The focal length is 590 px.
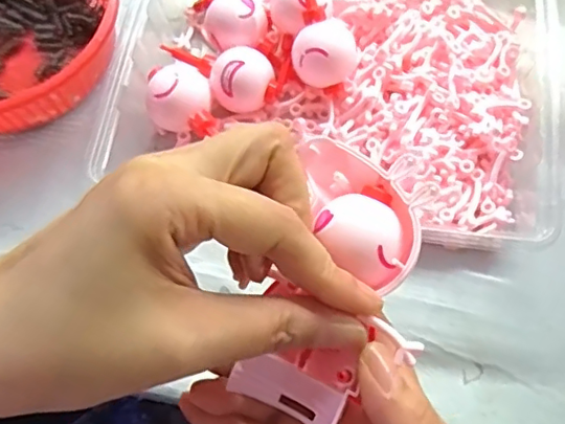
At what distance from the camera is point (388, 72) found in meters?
0.320

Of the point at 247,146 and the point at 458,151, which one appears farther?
the point at 458,151

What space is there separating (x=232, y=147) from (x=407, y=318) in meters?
0.141

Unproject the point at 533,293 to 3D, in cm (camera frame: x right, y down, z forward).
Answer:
(12.9, 4.2, 29.7)

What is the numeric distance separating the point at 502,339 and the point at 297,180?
15.3cm

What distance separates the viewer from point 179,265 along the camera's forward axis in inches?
7.10

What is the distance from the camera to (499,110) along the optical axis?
30.5 cm

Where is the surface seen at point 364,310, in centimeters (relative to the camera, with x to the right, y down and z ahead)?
(2.8, 3.3, 19.6)

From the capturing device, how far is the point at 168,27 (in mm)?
357

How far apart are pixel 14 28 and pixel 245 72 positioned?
0.153m

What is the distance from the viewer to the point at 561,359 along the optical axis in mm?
281

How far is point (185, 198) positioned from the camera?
173 mm

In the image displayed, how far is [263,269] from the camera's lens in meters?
0.211

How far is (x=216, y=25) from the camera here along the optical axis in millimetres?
328

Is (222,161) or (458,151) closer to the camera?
(222,161)

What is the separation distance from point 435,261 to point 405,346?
10.8 centimetres

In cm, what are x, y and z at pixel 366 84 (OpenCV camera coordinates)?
(4.7, -7.0, 32.1)

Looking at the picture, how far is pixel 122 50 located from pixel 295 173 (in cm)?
15.3

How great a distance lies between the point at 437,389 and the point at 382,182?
117 mm

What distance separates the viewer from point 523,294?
0.296 meters
